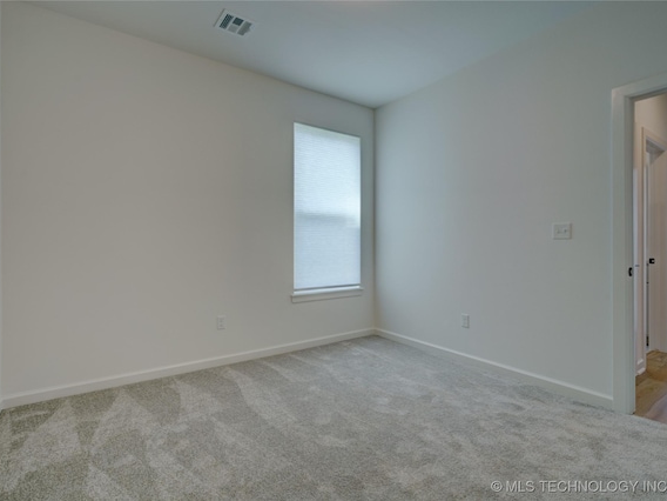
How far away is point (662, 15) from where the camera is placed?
2.23 meters

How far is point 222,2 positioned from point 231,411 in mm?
2783

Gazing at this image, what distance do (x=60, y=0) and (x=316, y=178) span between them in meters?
2.43

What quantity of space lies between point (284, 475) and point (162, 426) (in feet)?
3.06

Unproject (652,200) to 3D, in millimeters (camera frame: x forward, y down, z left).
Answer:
(3818, -529, -3373)

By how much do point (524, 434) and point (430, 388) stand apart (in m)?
0.77

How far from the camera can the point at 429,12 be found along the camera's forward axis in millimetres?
2560

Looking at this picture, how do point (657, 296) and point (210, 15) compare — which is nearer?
point (210, 15)

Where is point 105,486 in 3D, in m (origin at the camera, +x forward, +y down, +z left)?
(1.65, 1.09, 1.06)

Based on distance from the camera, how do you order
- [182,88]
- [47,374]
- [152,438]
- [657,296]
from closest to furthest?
1. [152,438]
2. [47,374]
3. [182,88]
4. [657,296]

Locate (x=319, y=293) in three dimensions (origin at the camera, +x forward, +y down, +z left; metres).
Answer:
(3.93, 0.47, 0.15)

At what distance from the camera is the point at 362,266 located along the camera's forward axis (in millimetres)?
4324

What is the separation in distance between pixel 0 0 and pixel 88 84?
640mm

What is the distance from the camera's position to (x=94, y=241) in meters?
2.70

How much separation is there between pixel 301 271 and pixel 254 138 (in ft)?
4.69

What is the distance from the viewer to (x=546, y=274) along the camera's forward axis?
2818 millimetres

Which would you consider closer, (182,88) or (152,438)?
(152,438)

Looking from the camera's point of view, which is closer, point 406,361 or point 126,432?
point 126,432

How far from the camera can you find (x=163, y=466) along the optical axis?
1.80 m

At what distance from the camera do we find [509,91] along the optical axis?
304 cm

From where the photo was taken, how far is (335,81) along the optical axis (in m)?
3.63

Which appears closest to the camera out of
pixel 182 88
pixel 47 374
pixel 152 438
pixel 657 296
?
pixel 152 438

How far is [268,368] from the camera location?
3.21 metres
